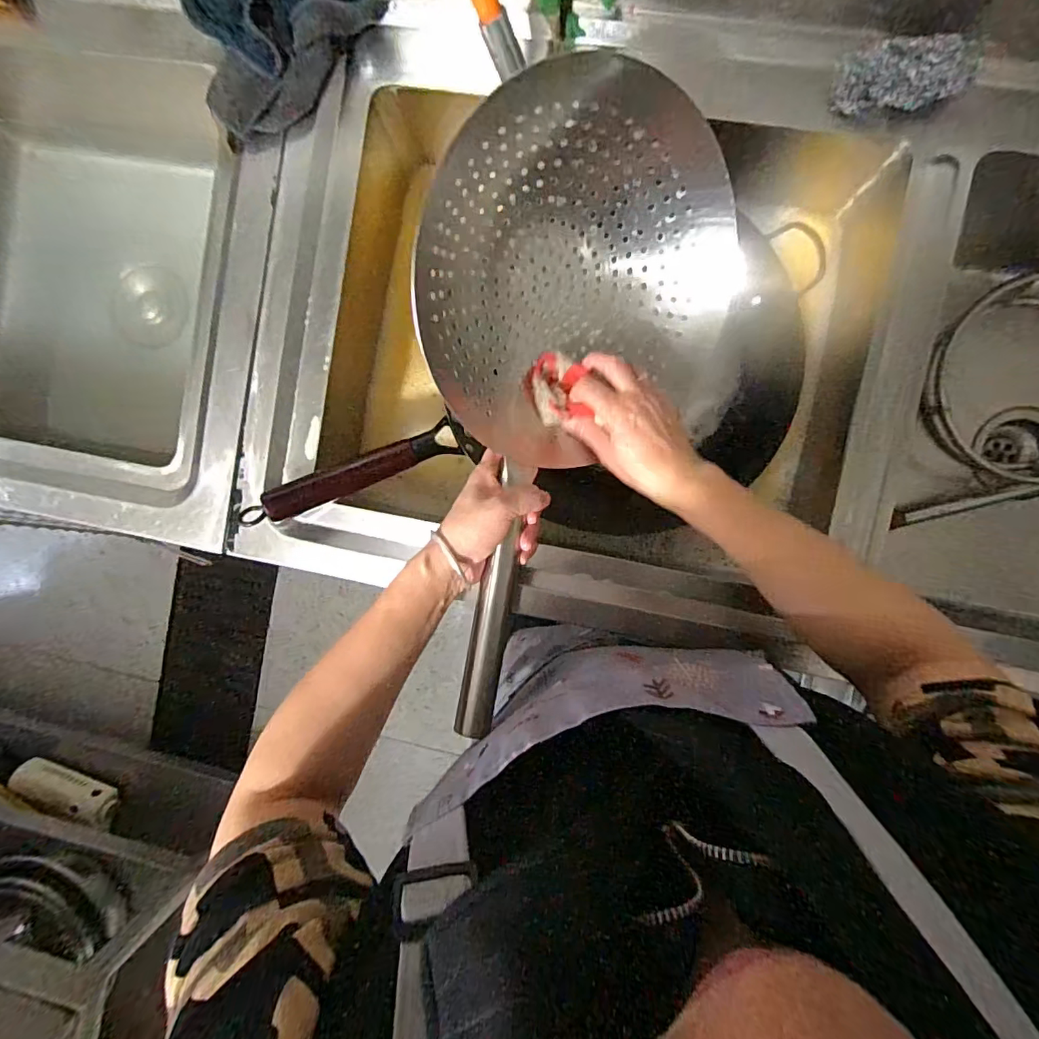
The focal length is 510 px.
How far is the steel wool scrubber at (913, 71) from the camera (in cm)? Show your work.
Endpoints: (833, 81), (978, 69)
True size ≈ 12.1 cm
Size in pixels = √((978 - 833)² + (81 - 69)²) = 145 px
Depth = focal length · true size / size in pixels = 510 · 12.1 / 145 = 42.6 cm
